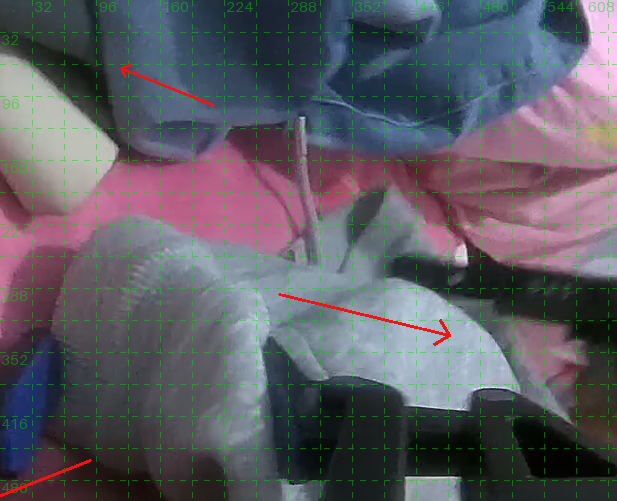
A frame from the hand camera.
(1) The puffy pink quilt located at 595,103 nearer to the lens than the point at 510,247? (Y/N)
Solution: Y
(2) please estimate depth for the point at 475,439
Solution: ~93 millimeters
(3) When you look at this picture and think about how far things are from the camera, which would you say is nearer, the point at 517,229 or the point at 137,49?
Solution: The point at 137,49
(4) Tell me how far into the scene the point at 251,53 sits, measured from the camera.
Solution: ~190 millimeters
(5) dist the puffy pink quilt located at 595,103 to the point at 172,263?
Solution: ~424 millimeters
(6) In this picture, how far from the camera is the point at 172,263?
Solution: ~131 millimeters
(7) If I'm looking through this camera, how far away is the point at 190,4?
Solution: ~169 millimeters
